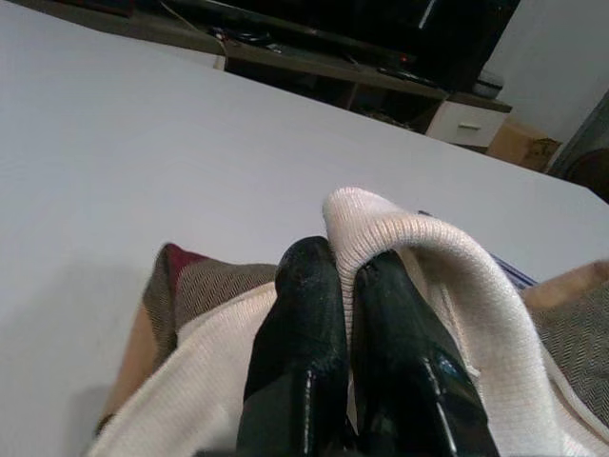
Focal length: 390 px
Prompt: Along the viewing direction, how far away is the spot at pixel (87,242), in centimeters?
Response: It's roughly 21.6 centimeters from the lens.

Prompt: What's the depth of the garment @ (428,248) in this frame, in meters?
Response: Roughly 0.080 meters.

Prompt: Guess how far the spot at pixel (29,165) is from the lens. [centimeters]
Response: 25.7 centimeters.

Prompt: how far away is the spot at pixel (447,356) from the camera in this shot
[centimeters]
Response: The spot at pixel (447,356) sits about 6.2 centimeters away.

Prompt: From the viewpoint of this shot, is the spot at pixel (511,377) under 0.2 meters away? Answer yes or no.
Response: Yes

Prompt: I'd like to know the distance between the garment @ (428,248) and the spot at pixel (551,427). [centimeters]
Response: They're about 4.2 centimeters apart.

